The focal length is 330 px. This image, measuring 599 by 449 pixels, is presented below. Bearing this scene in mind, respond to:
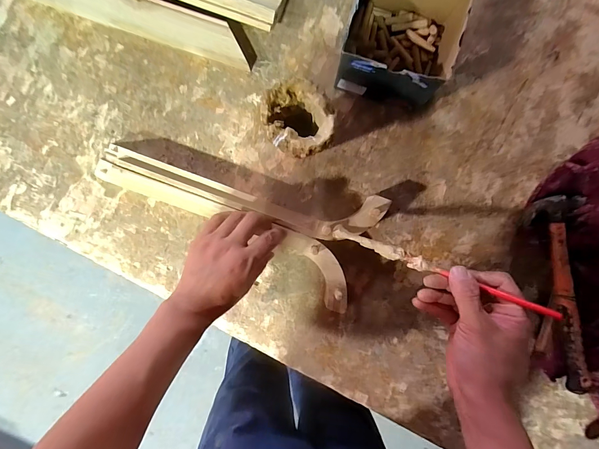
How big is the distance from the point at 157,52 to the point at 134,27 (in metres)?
0.042

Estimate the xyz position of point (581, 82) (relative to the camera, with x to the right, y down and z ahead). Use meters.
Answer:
(0.421, -0.211, 0.487)

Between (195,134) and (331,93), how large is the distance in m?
0.214

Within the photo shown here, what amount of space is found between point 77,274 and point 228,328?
3.155 feet

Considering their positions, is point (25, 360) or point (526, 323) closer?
point (526, 323)

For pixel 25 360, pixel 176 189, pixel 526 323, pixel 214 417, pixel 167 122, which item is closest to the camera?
pixel 526 323

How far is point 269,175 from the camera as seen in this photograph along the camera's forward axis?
49.7cm

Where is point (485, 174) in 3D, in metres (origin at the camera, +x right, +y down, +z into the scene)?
(0.284, -0.076, 0.498)

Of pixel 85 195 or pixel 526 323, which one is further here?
pixel 85 195

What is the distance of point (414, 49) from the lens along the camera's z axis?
1.522ft

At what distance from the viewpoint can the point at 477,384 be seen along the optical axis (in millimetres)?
305

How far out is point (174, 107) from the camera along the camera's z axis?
0.489 metres

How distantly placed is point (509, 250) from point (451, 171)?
149 millimetres

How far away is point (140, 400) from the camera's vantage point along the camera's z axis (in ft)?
1.026

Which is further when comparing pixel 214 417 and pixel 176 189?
pixel 214 417

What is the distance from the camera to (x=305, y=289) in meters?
0.505

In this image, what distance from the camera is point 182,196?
44.6 centimetres

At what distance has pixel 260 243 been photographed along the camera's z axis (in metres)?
0.389

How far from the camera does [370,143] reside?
0.496 meters

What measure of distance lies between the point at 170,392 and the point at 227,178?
41.29 inches

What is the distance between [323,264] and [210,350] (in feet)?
3.229

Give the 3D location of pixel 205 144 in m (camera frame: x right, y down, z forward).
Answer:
(-0.142, -0.122, 0.495)

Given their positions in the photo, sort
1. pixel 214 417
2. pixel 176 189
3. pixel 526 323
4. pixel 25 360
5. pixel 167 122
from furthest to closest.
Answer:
pixel 25 360, pixel 214 417, pixel 167 122, pixel 176 189, pixel 526 323
